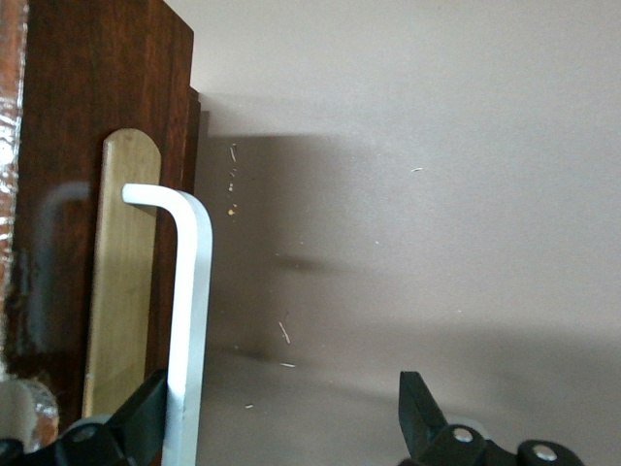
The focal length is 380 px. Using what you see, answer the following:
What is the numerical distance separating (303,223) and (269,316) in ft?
0.243

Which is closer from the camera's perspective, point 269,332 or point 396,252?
point 396,252

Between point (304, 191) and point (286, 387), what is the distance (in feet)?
0.478

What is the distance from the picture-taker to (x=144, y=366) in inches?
6.70

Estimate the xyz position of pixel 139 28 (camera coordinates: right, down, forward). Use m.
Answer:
(-0.076, -0.091, 0.163)

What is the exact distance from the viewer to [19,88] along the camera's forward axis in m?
0.120

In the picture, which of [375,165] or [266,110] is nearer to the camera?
[375,165]

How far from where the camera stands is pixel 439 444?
0.327ft

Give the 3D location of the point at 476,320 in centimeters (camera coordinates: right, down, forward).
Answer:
(10.4, 5.4, 23.9)

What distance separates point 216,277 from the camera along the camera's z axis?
0.972 feet

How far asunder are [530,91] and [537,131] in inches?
0.99

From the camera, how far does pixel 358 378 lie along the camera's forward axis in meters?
0.263

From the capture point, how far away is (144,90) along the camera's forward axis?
0.550ft

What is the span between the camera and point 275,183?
0.281m

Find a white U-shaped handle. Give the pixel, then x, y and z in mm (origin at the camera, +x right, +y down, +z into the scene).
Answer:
[189,320], at (-45, 30, 136)

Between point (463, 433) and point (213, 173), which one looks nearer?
point (463, 433)

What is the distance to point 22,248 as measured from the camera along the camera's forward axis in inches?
4.82

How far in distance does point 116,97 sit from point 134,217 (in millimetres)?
50
